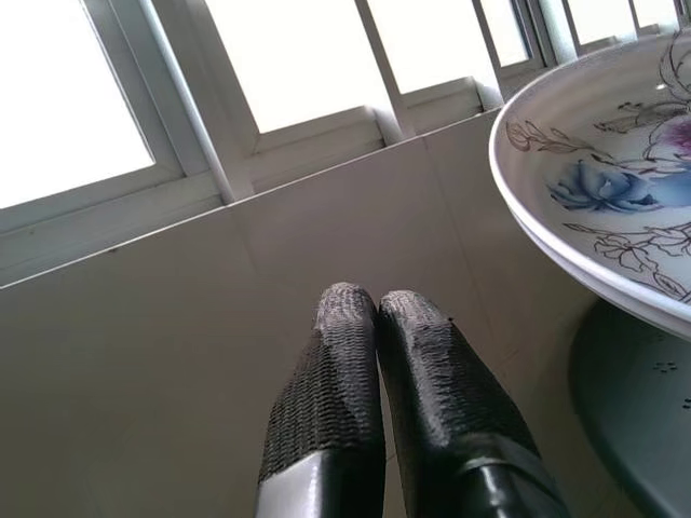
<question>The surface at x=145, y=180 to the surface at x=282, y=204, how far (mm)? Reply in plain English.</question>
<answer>The estimated distance from the surface at x=282, y=204 to the surface at x=145, y=180 is 123 millimeters.</answer>
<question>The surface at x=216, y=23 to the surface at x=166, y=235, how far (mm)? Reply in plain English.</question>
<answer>The estimated distance from the surface at x=166, y=235 to the surface at x=216, y=23 is 217 millimeters.</answer>
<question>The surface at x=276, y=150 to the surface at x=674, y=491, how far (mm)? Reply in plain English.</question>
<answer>The estimated distance from the surface at x=674, y=491 to the surface at x=276, y=150 is 377 millimeters.</answer>
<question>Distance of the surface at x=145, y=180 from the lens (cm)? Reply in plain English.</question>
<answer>The z-distance from the camera to the surface at x=145, y=180 is 35.1 centimeters.</answer>
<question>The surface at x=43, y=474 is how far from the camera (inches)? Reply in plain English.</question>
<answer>Seen from the camera, the surface at x=43, y=474 lies at a depth of 9.3 inches.</answer>
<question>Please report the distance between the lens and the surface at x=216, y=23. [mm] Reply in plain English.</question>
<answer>The surface at x=216, y=23 lies at roughly 379 millimeters from the camera.</answer>
